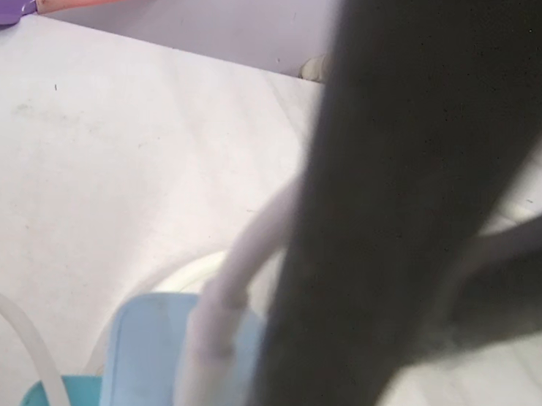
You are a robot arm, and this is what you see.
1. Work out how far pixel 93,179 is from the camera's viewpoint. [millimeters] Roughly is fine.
223
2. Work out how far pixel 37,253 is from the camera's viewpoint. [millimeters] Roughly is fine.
181
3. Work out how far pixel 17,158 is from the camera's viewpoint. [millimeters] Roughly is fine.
219
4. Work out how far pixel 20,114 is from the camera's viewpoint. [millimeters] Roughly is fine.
245
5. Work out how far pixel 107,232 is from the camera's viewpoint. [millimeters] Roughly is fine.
200
